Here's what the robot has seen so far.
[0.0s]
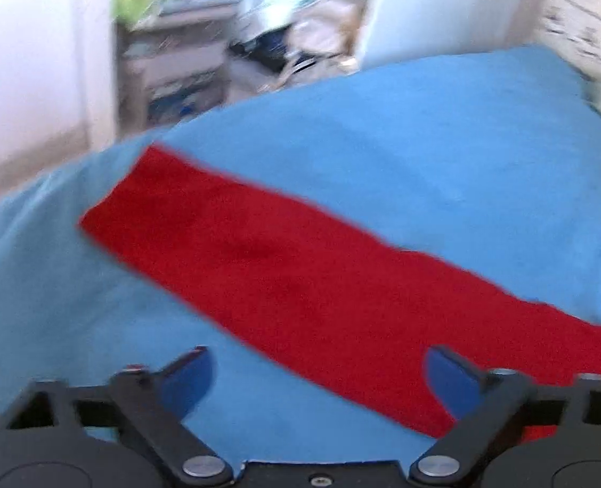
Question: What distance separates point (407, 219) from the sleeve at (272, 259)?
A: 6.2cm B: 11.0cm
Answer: B: 11.0cm

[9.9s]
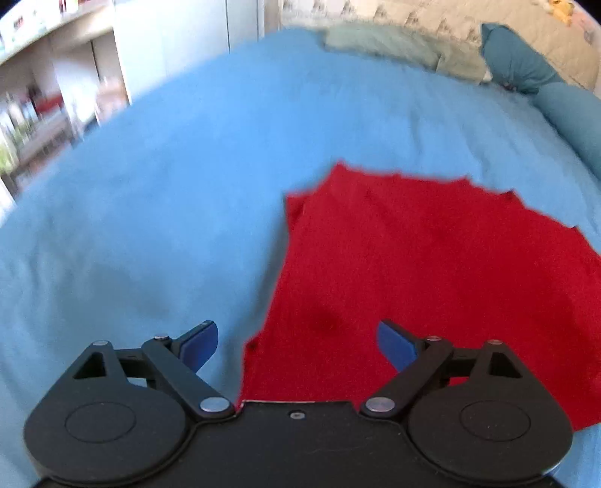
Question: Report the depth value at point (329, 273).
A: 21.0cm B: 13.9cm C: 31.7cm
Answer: A: 21.0cm

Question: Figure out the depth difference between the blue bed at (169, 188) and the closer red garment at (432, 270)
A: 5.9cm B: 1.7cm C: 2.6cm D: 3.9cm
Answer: A: 5.9cm

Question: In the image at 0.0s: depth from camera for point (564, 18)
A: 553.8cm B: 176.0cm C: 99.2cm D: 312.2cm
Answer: C: 99.2cm

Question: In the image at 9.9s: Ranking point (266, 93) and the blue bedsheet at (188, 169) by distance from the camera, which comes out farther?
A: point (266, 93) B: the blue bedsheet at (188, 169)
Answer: A: point (266, 93)

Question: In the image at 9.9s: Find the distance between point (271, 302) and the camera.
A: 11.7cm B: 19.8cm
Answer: B: 19.8cm

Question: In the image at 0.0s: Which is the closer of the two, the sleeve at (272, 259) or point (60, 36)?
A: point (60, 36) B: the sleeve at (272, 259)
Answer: B: the sleeve at (272, 259)

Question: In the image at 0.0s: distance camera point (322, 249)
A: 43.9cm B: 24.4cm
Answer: B: 24.4cm

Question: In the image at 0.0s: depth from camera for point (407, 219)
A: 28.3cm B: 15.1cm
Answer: A: 28.3cm

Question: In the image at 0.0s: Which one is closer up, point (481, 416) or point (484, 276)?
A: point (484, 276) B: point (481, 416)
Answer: B: point (481, 416)

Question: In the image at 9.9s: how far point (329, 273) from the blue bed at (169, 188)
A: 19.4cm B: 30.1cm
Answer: A: 19.4cm

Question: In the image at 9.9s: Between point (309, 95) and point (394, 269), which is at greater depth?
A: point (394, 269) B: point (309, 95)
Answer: B: point (309, 95)

